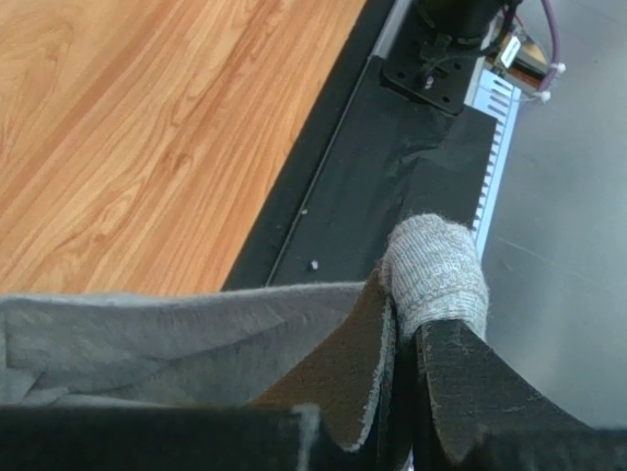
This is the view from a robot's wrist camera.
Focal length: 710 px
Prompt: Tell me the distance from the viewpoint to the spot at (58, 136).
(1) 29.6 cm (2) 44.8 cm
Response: (2)

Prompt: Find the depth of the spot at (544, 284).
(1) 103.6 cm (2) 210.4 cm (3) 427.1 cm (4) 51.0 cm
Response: (4)

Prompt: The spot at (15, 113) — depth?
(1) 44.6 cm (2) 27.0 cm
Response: (1)

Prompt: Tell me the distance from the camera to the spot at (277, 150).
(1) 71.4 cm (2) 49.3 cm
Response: (2)

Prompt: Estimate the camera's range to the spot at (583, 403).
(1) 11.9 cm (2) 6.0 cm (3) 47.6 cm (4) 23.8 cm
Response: (3)

